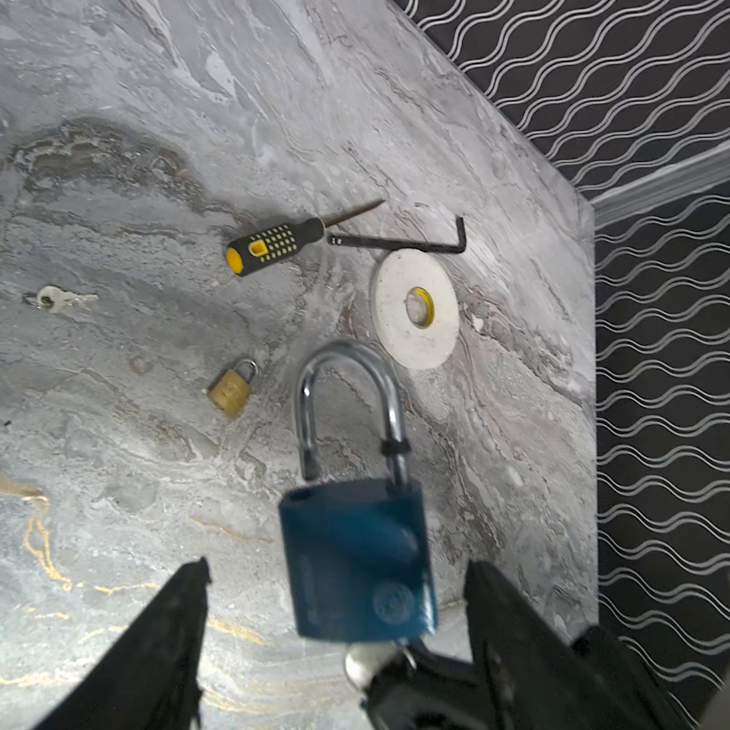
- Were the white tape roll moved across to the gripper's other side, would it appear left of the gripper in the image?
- Yes
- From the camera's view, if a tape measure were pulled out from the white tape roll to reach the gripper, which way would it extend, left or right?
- Left
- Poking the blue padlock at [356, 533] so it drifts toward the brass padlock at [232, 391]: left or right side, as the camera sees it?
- Right
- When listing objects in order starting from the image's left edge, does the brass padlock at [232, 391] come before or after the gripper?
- Before
